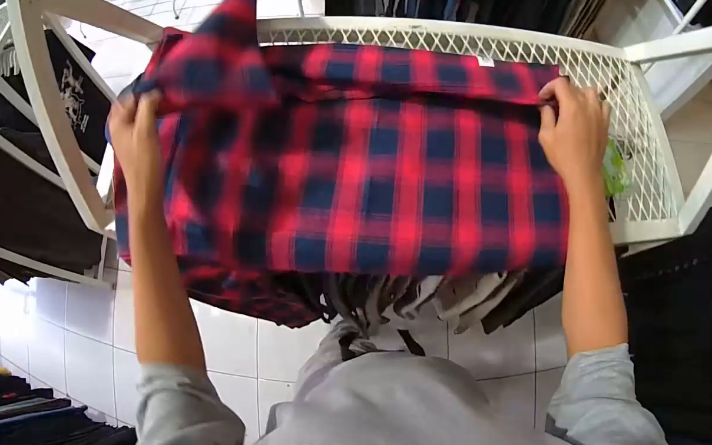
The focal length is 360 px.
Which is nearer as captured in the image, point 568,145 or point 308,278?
point 568,145

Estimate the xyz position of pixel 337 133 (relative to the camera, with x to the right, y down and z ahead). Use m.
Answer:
(-0.026, -0.119, 0.477)

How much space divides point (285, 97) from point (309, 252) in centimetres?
21.6

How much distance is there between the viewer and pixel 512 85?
0.431 m

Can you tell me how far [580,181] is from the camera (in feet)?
1.192

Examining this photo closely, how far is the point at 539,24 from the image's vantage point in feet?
4.375

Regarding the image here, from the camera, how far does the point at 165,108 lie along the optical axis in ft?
1.145

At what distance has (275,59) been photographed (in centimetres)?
49.2

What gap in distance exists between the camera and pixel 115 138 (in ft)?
1.055

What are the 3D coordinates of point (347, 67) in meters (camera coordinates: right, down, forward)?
(-0.015, -0.212, 0.468)

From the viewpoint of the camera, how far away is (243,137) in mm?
469

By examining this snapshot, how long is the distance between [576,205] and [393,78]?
0.287m

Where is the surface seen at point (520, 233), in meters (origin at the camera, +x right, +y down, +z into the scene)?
(0.213, 0.018, 0.439)

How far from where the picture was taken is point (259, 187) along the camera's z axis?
45.3 centimetres

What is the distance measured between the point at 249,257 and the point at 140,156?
202mm

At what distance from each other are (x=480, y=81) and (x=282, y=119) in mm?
276

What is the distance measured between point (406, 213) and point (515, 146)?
183 mm

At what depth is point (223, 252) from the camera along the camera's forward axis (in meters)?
0.453

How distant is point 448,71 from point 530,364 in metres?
1.335
